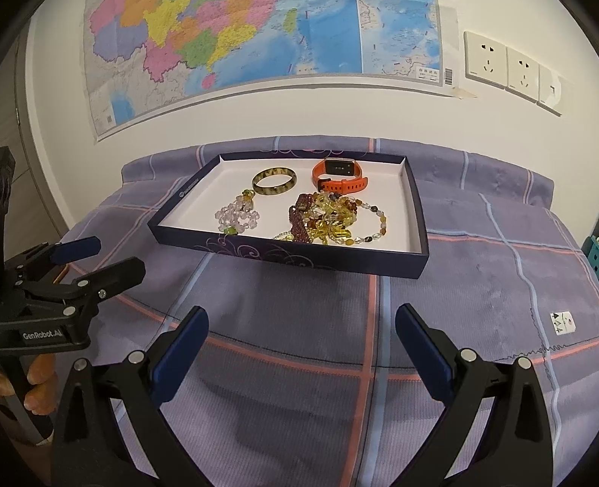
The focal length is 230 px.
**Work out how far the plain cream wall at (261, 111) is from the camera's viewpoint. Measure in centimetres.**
36.8

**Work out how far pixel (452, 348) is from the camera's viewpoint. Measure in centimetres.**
6.8

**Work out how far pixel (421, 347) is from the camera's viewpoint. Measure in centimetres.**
7.9

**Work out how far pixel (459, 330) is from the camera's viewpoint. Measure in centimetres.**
13.7

